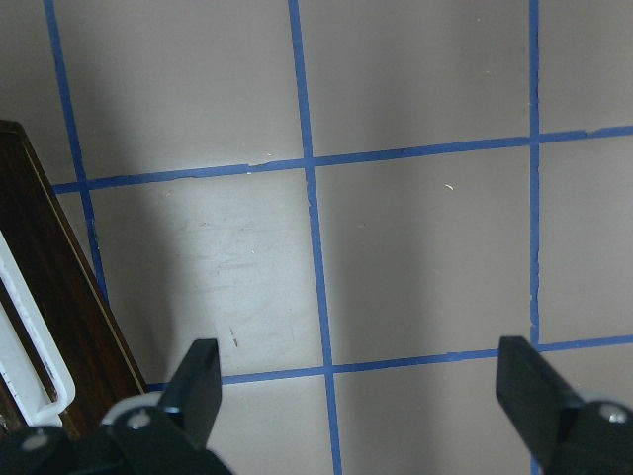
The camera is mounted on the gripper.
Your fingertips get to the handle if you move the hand 22.7 cm to the left, 12.9 cm down and 15.8 cm forward.
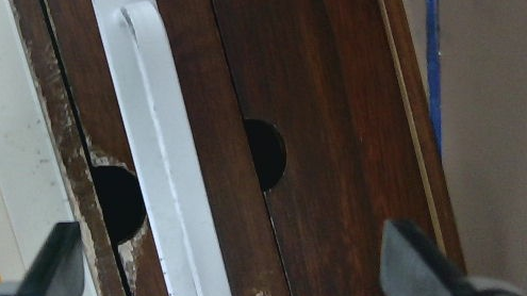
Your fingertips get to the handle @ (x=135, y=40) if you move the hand 3.7 cm to the left, 5.2 cm up and 5.9 cm forward.
